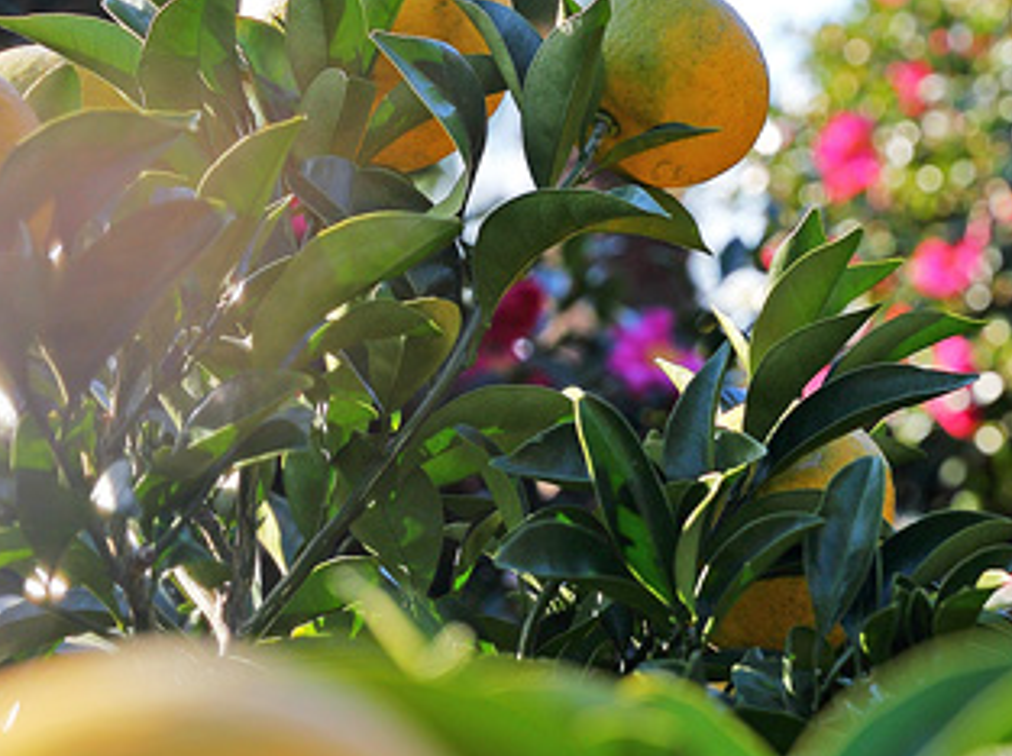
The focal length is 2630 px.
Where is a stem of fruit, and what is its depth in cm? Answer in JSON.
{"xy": [376, 476], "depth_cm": 61.6}
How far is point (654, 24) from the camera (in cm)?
64.9
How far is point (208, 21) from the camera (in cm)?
60.1
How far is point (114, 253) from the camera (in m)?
0.53
